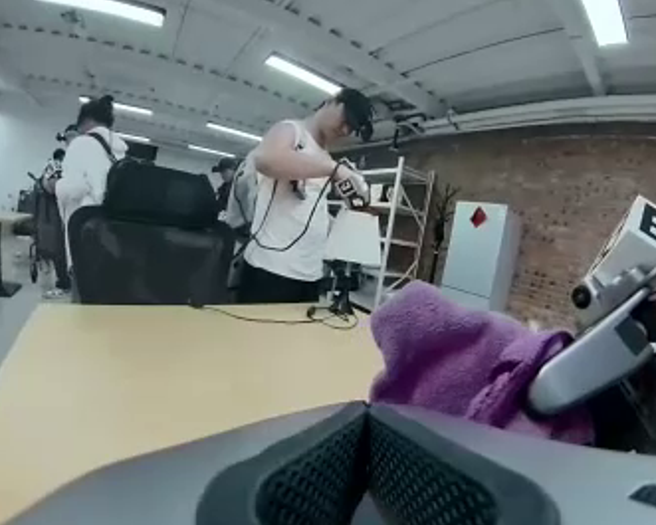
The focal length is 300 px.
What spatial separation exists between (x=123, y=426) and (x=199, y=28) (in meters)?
3.75

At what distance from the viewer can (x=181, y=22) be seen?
2.54 metres

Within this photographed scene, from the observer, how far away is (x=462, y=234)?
2.67 meters

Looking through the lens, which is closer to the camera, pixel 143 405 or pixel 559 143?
pixel 143 405

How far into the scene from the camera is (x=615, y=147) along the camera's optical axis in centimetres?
197.9

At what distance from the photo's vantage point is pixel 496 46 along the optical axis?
2058 mm

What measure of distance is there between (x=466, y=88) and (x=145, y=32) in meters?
3.79

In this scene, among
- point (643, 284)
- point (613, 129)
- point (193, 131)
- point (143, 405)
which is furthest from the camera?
point (193, 131)

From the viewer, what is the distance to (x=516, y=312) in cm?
269.9

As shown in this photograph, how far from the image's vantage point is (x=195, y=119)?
5.00 m

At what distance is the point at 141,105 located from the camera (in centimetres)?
445.6

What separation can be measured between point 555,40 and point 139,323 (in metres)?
3.17

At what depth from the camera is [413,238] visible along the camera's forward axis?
12.717ft

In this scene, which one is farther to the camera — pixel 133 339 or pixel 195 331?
pixel 195 331

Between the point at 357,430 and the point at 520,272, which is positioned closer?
the point at 357,430

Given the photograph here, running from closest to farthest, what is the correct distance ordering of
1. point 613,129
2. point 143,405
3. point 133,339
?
point 143,405
point 133,339
point 613,129

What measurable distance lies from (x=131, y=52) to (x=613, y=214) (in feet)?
19.02

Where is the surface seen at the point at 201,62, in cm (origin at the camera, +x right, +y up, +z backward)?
(-174.2, 264.2, -345.4)

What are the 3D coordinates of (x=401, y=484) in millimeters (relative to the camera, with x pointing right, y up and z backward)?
(22, -72, -81)

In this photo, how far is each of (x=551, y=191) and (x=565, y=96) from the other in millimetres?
1104

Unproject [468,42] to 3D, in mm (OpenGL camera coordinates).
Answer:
(1219, 2001, -2147)

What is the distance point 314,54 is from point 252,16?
2.854 feet

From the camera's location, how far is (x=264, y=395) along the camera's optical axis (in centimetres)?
48.1
